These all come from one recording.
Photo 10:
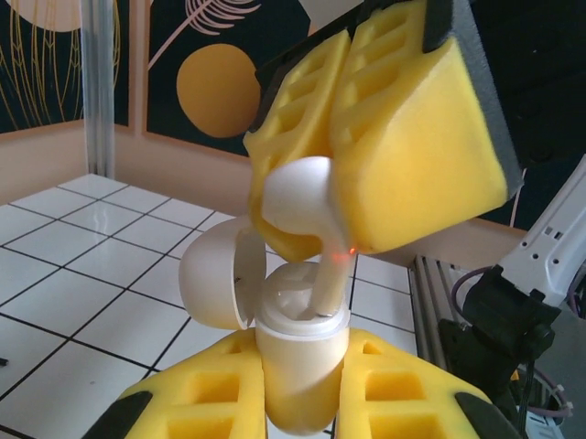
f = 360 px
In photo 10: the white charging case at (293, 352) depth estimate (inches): 2.8
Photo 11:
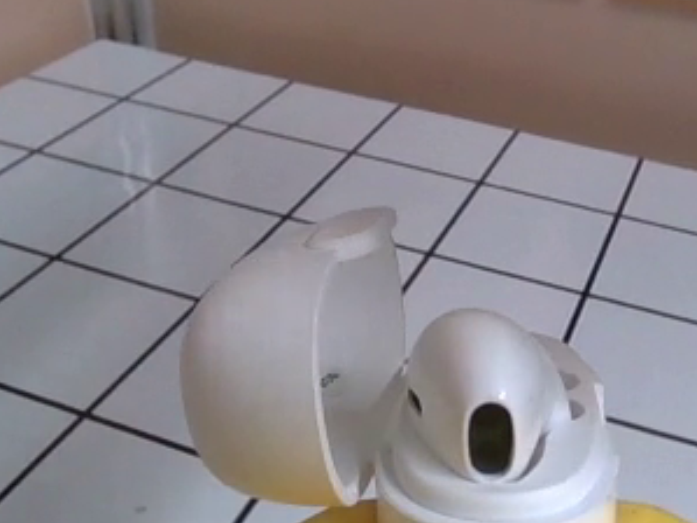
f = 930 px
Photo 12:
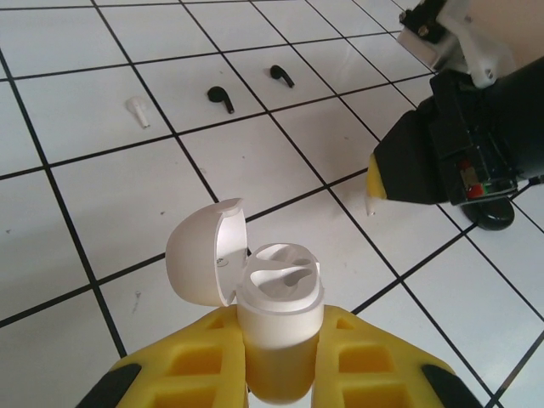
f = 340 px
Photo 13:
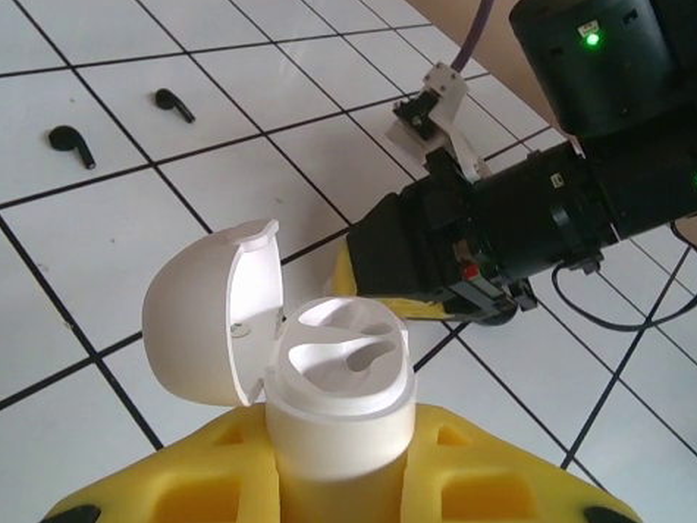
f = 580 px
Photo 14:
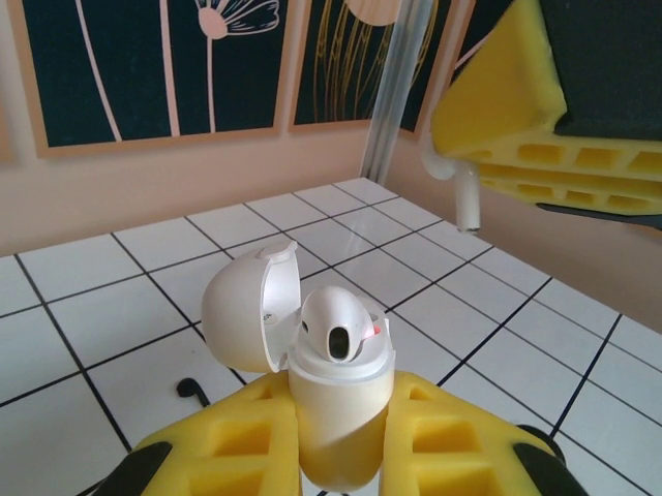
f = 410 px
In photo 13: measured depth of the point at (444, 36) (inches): 28.7
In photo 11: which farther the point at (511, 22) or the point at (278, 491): point at (511, 22)
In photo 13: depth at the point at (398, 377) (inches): 3.1
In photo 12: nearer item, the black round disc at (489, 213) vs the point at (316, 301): point at (316, 301)
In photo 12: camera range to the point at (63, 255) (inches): 8.3
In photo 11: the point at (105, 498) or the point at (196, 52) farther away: point at (196, 52)
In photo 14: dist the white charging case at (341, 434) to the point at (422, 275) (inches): 20.0
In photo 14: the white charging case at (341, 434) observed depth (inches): 2.8
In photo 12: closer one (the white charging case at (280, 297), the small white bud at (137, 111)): white charging case
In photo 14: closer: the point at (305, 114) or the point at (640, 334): point at (640, 334)
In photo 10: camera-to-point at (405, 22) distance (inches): 3.3
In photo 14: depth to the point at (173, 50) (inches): 18.6
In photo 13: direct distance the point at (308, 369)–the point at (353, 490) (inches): 0.7
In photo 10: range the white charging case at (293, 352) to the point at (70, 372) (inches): 15.2
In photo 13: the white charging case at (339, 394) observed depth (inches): 3.0
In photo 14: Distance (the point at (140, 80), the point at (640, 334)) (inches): 27.8
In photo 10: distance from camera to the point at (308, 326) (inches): 2.8
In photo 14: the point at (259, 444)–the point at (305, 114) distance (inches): 25.9
